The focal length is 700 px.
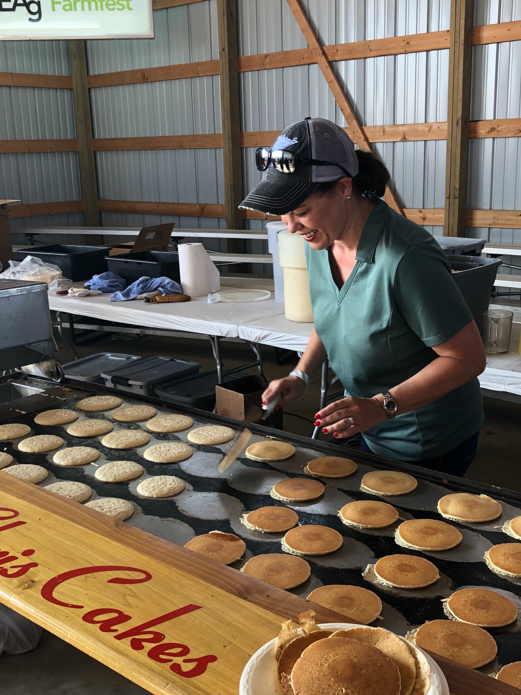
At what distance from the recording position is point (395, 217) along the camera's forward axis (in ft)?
5.54

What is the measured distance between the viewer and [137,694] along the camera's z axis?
219 centimetres

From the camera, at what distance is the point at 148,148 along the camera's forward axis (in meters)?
8.43

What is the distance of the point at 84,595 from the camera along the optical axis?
3.47ft

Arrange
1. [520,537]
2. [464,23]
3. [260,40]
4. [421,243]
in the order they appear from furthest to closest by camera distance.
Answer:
1. [260,40]
2. [464,23]
3. [421,243]
4. [520,537]

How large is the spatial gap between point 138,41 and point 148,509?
25.7 ft

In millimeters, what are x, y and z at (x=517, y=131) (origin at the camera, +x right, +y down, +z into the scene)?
(2085, -1752, 5698)

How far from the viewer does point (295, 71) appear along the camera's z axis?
7.02 m

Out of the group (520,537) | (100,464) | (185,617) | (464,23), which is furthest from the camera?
(464,23)

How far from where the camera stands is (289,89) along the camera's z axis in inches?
279

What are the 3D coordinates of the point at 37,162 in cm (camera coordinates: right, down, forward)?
(-276, -229, 882)

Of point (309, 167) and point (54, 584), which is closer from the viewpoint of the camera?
point (54, 584)

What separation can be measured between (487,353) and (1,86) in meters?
7.46

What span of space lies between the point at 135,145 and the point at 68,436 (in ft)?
23.1

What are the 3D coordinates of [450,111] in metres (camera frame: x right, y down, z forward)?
(1.60, -1.99, 5.95)

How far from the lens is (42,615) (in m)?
1.01

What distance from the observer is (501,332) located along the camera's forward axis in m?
2.85

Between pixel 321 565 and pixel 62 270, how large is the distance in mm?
4036

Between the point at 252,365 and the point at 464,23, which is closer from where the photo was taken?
the point at 252,365

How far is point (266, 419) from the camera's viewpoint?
8.14 ft

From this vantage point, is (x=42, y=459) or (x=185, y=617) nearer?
(x=185, y=617)

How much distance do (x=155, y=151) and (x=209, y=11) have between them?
5.45 feet

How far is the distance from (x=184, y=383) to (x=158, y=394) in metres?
0.19
